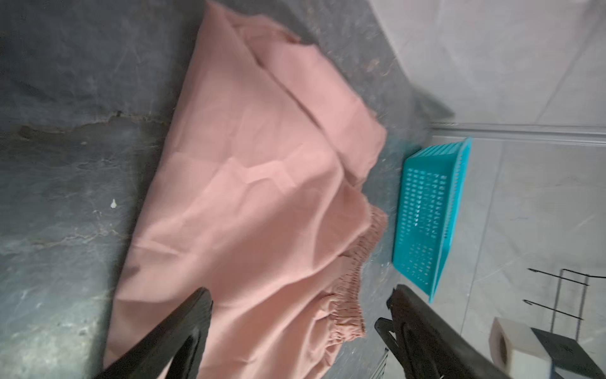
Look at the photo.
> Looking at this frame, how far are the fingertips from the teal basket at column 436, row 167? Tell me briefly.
The fingertips are 43.2 cm from the teal basket at column 436, row 167.
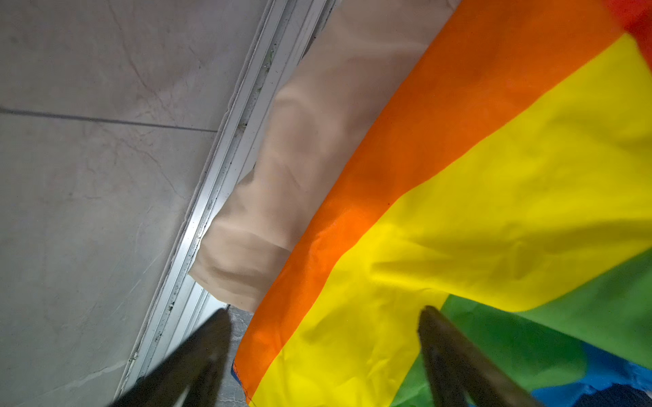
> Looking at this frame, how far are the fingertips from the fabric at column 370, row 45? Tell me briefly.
The fingertips are 13.7 cm from the fabric at column 370, row 45.
